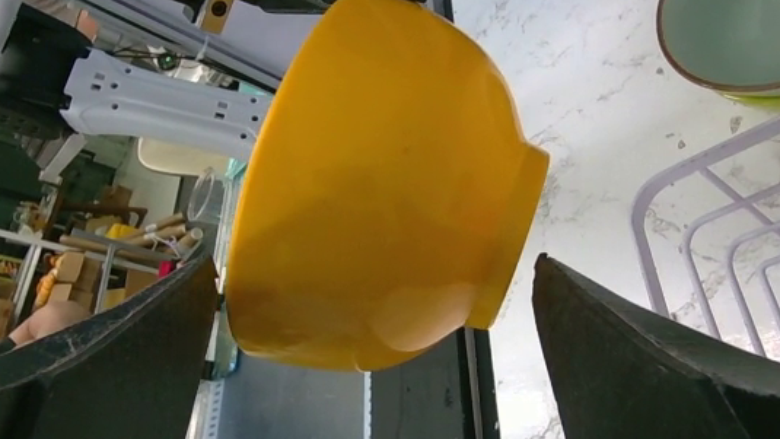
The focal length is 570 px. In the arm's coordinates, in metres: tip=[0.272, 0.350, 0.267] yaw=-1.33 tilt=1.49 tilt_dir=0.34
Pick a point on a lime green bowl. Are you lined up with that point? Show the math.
Lime green bowl: at (754, 2)
Where the gripper would land if lowered straight down: (762, 407)
Gap right in the image ≈ 0.083 m
Gap up in the image ≈ 0.194 m
Image right, in the arm's axes = (cos(yaw), sin(yaw)) = (cos(-1.33), sin(-1.33)) = (0.238, -0.971)
Image up, in the arm's axes = (-sin(yaw), cos(yaw)) = (0.971, 0.238)
Move = gap right × image right + gap up × image up = 0.083 × (0.238, -0.971) + 0.194 × (0.971, 0.238) = (0.208, -0.034) m
Target = tip + move = (0.272, 0.350) + (0.208, -0.034) = (0.480, 0.316) m
Length of the move = √(0.208² + (-0.034)²) = 0.211 m
Lined up (within 0.02 m)? 0.211 ≥ 0.02, so no
